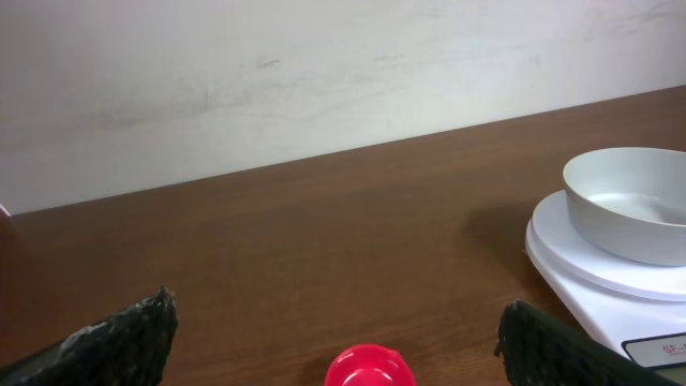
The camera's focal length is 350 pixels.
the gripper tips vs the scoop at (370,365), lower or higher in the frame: higher
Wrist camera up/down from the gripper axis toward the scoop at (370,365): down
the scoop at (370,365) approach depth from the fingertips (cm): 9
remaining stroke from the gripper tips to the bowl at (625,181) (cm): 22
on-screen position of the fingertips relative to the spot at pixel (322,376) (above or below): above
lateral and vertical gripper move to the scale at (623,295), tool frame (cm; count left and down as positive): [-21, 11]
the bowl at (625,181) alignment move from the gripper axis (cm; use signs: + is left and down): [-26, 6]
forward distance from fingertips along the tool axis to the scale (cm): 12
